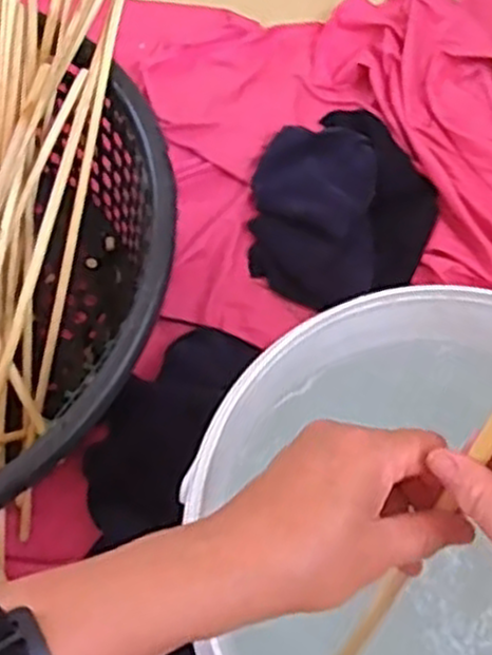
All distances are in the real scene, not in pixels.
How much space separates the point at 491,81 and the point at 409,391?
0.469m

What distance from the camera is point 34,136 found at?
0.695 meters

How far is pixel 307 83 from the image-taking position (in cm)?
93.6

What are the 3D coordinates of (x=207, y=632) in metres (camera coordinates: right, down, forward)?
(-0.015, 0.117, 0.337)

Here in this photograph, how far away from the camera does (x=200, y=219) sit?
2.947ft

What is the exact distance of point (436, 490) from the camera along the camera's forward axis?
39.6 cm

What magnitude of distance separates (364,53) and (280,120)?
125mm

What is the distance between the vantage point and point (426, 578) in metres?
0.535

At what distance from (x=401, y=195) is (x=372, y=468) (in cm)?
53.2

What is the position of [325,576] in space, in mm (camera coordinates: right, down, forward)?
(33, 100, 354)

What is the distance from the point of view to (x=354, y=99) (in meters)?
0.930

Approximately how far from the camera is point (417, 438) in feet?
1.242

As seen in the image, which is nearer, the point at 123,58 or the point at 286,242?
the point at 286,242

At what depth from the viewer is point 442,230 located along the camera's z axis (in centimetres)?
83.8

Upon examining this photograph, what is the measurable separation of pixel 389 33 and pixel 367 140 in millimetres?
152

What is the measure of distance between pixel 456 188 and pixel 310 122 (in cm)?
18.8

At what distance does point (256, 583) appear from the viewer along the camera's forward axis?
0.342 m

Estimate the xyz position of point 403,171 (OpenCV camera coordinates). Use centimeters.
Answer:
(16.9, -16.9, 85.9)

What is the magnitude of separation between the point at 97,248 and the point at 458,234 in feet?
1.244
